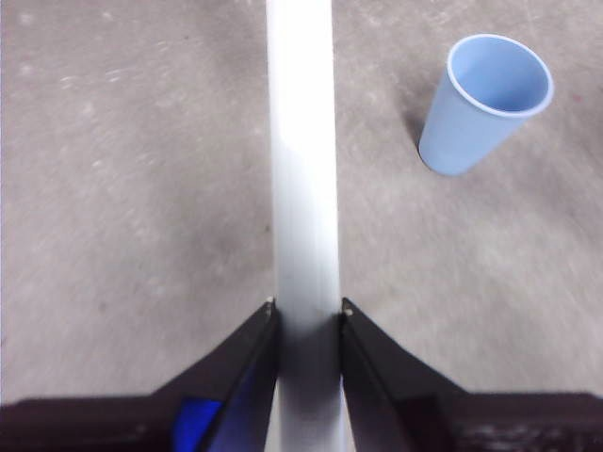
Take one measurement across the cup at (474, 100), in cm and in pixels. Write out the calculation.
True size ≈ 7.6 cm
Endpoints: (446, 65), (504, 138)
Size in the image = sqrt((504 - 446)^2 + (138 - 65)^2) = 93 px
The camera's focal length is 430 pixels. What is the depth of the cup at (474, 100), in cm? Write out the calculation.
Depth = focal length * true size / size in the image = 430 * 7.6 / 93 = 35.1 cm
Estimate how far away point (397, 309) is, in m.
0.362
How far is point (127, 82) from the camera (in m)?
0.435
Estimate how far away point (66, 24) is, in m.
0.459
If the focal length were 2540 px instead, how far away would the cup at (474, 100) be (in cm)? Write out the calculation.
Depth = focal length * true size / size in the image = 2540 * 7.6 / 93 = 207.6 cm
